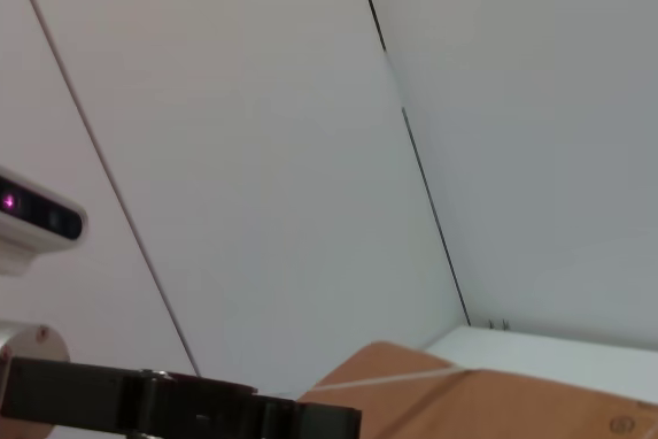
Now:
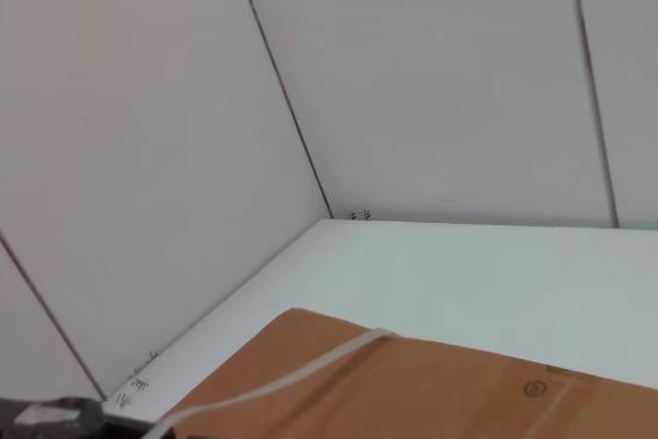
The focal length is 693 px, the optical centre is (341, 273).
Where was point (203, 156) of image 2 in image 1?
[354, 259]
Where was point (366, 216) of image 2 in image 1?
[505, 327]
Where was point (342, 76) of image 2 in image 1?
[491, 194]
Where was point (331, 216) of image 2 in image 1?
[469, 323]
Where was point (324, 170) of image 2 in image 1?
[465, 279]
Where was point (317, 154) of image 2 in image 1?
[460, 263]
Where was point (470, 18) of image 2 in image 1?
[625, 150]
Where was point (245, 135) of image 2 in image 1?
[393, 241]
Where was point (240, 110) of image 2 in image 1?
[391, 219]
